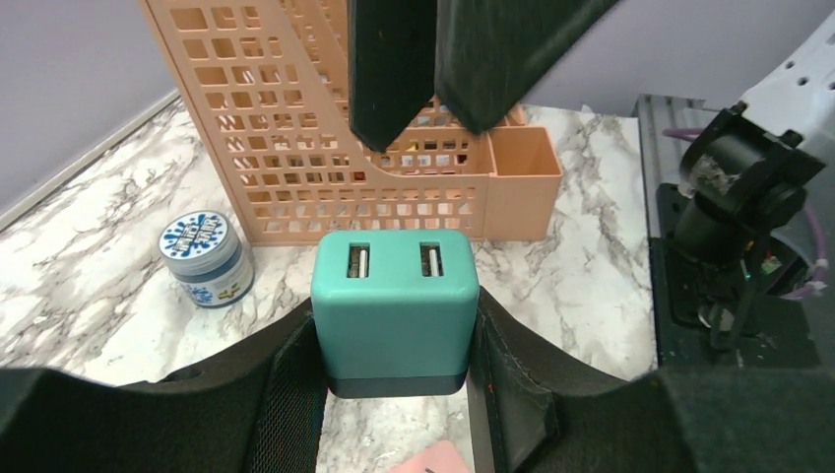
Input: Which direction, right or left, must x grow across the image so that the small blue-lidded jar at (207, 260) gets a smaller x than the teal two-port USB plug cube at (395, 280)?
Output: right
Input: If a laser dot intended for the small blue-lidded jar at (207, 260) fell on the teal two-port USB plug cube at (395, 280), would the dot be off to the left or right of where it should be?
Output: right
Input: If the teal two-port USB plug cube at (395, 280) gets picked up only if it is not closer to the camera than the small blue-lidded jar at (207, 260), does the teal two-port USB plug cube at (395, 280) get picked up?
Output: no
